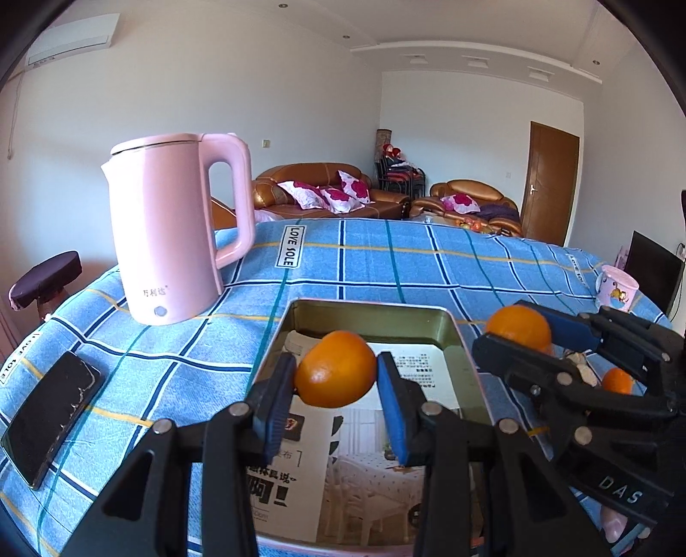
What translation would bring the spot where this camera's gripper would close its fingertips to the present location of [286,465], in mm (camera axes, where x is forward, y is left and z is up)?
(8, 31, -75)

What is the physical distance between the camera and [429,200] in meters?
3.180

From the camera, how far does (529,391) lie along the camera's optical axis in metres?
0.078

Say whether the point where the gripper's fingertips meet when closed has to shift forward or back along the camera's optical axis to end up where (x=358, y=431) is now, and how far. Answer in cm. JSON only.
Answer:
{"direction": "forward", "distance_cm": 3.7}

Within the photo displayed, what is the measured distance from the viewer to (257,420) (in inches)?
2.87

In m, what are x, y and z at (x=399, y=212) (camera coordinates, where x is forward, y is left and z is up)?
(3.148, -0.812, 1.019)

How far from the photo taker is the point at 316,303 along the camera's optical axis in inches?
9.47

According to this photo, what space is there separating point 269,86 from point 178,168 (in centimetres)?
278.2

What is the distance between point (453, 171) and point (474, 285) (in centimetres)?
407.7

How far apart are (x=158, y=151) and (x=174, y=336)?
0.643ft

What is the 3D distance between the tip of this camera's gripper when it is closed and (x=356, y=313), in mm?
114

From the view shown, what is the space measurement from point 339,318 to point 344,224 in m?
0.233

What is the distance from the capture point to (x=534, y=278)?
380 millimetres

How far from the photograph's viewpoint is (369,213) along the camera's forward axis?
259.0 centimetres

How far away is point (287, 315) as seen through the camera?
0.221 meters

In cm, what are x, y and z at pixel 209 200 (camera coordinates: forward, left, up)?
(27.2, 15.0, 11.0)

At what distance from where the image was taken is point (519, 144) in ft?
9.097

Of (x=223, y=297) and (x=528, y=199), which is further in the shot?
(x=528, y=199)

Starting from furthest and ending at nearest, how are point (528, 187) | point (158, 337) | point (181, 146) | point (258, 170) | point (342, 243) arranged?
point (528, 187)
point (258, 170)
point (342, 243)
point (158, 337)
point (181, 146)

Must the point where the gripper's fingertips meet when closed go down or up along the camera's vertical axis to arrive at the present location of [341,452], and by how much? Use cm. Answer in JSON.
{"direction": "down", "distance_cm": 7.2}

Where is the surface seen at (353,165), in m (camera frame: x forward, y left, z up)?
(3.590, -0.273, 1.914)

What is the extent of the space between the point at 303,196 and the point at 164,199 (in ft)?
6.904

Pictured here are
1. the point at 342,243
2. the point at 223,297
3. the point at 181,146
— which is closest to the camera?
the point at 181,146

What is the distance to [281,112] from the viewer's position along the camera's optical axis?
2318 millimetres

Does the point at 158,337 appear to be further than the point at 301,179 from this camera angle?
No

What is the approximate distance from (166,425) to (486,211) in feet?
11.982
